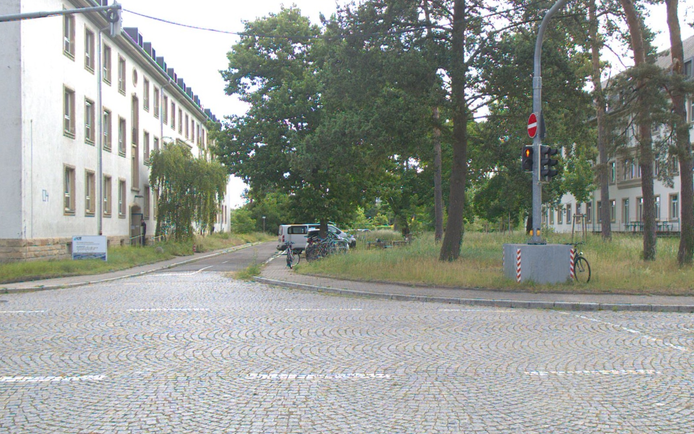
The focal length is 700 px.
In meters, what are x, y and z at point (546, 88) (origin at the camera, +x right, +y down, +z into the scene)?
(5.72, -3.52, 20.09)

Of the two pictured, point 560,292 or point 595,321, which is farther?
point 560,292

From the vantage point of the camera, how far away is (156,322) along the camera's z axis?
1167cm

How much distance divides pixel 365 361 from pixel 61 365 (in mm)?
3428

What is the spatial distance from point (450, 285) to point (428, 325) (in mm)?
7066

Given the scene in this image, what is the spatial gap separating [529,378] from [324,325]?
4424 mm

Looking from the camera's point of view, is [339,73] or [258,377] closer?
[258,377]

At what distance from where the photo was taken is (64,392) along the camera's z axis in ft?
22.4

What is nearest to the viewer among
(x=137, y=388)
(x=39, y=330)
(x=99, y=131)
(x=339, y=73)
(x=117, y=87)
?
(x=137, y=388)

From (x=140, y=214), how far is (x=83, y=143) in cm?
1157

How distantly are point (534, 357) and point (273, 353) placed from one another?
125 inches

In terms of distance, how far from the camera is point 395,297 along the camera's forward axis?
16.7 metres

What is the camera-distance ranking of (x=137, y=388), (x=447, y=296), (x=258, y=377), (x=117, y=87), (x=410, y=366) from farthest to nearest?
(x=117, y=87) > (x=447, y=296) > (x=410, y=366) > (x=258, y=377) > (x=137, y=388)

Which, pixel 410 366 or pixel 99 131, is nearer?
pixel 410 366

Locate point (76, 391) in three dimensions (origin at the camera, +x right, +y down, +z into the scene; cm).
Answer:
(-260, 160, 682)

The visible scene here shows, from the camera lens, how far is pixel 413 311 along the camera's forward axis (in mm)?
13027

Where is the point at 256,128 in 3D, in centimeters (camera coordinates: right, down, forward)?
(-487, -455, 3822)

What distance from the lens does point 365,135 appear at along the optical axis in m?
20.5

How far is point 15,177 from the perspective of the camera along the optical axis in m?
28.0

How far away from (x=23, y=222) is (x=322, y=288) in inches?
603

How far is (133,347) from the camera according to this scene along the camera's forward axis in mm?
9148

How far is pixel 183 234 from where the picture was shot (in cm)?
4725

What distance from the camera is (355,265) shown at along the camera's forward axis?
22236 mm
